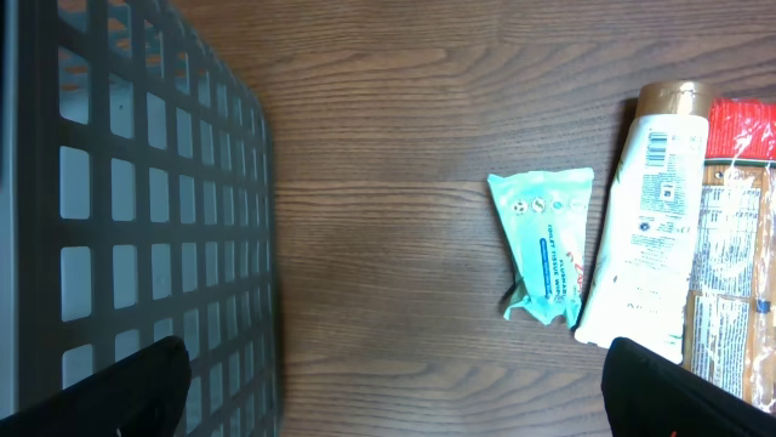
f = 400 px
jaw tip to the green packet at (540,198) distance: 26cm.
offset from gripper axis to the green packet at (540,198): 12cm right; 5cm down.
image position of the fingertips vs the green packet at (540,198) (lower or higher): Lower.
